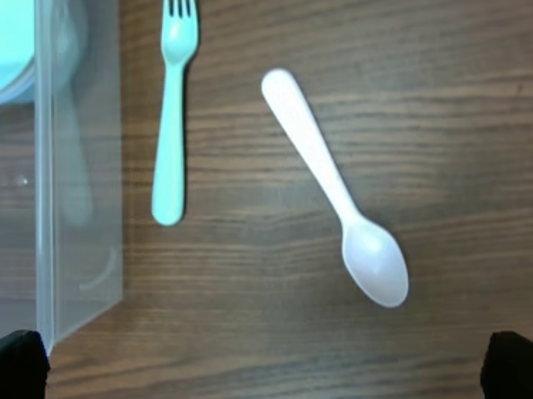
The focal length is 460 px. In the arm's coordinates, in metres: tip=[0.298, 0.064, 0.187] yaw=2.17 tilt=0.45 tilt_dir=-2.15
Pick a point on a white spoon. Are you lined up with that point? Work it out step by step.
White spoon: pixel (373, 257)
Going straight down, the gripper lands at: (315, 241)
Error right in the image ~ 0.035 m
Error up in the image ~ -0.007 m
Image right, in the arm's axes = (cos(yaw), sin(yaw)) = (cos(2.17), sin(2.17)) = (-0.564, 0.826)
Image up, in the arm's axes = (-sin(yaw), cos(yaw)) = (-0.826, -0.564)
Move = error right * image right + error up * image up = 0.035 * (-0.564, 0.826) + (-0.007) * (-0.826, -0.564) = (-0.014, 0.033) m
Goal = tip + move = (0.298, 0.064) + (-0.014, 0.033) = (0.284, 0.097) m
Distance to move = sqrt((-0.014)**2 + 0.033**2) = 0.036 m
Lined up (within 0.02 m)? 0.036 >= 0.02, so no
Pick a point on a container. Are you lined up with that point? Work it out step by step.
Container: pixel (0, 185)
Going straight down, the gripper lands at: (315, 241)
Error right in the image ~ -0.230 m
Error up in the image ~ 0.032 m
Image right, in the arm's axes = (cos(yaw), sin(yaw)) = (cos(2.17), sin(2.17)) = (-0.564, 0.826)
Image up, in the arm's axes = (-sin(yaw), cos(yaw)) = (-0.826, -0.564)
Move = error right * image right + error up * image up = -0.230 * (-0.564, 0.826) + 0.032 * (-0.826, -0.564) = (0.103, -0.208) m
Goal = tip + move = (0.298, 0.064) + (0.103, -0.208) = (0.401, -0.144) m
Distance to move = sqrt(0.103**2 + (-0.208)**2) = 0.232 m
Lined up (within 0.02 m)? 0.232 >= 0.02, so no
